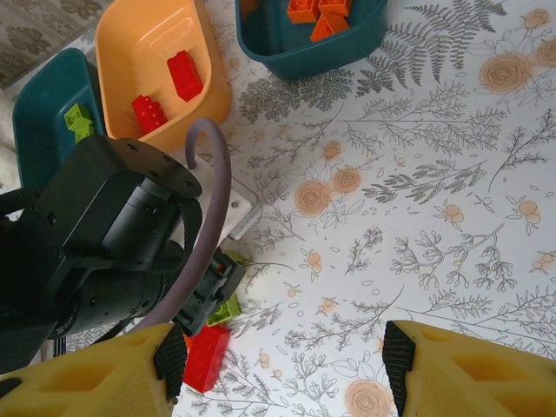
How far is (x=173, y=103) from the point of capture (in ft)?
1.558

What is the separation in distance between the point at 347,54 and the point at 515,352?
343mm

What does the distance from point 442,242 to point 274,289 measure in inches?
6.77

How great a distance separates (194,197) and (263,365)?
0.762 ft

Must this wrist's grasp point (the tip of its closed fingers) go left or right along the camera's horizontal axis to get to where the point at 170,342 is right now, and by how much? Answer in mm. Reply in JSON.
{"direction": "left", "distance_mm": 28}

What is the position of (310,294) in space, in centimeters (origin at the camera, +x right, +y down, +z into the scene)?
(3.1, 8.8, 34.6)

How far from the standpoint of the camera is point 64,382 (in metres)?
0.064

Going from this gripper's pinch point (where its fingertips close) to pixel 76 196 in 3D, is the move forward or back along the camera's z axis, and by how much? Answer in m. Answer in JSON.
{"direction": "forward", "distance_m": 0.073}

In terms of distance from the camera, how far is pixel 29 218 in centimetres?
18.4

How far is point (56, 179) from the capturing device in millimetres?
177

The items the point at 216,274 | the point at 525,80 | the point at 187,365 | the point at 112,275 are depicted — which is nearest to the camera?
the point at 112,275

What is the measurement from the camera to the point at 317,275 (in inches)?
13.65

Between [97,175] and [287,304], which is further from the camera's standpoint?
[287,304]

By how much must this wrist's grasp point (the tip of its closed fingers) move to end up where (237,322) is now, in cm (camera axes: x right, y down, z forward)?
(-4.8, 9.0, 27.8)

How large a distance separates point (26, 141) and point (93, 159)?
46.7cm

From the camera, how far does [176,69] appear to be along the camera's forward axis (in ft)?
1.500

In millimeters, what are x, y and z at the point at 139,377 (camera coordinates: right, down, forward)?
(-27, 32, 64)

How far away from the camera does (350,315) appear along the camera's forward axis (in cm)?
32.6

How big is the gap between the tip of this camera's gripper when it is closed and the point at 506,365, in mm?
51

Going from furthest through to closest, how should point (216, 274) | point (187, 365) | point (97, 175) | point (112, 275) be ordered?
point (187, 365)
point (216, 274)
point (112, 275)
point (97, 175)

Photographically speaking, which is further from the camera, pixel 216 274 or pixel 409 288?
pixel 409 288

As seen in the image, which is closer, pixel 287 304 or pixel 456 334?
pixel 456 334

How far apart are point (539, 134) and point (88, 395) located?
36.2 centimetres

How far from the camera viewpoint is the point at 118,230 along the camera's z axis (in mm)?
179

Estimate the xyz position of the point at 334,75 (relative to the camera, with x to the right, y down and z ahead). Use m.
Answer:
(0.061, -0.152, 0.386)

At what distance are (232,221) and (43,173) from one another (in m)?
0.400

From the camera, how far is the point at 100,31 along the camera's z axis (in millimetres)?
479
